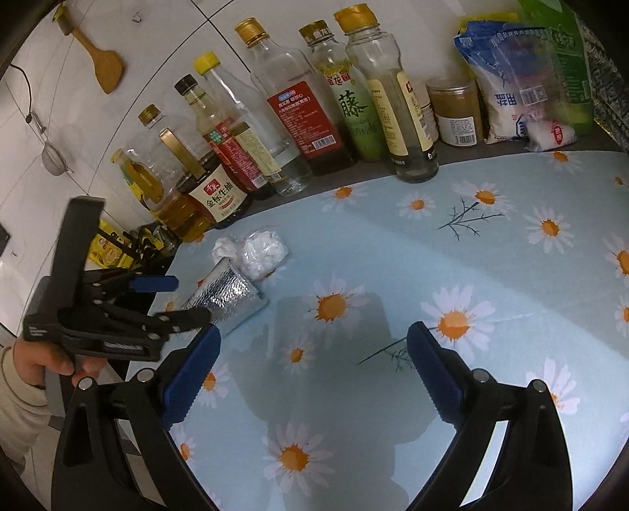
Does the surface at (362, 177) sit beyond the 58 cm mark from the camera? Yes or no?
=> No.
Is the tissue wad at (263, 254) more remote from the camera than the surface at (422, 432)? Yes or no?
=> Yes.
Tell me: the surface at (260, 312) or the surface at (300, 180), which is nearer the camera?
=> The surface at (260, 312).
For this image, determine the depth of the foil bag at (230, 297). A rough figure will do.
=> 22 cm.
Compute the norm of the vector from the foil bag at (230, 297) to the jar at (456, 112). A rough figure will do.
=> 32 cm.
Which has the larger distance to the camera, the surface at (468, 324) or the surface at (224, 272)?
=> The surface at (224, 272).
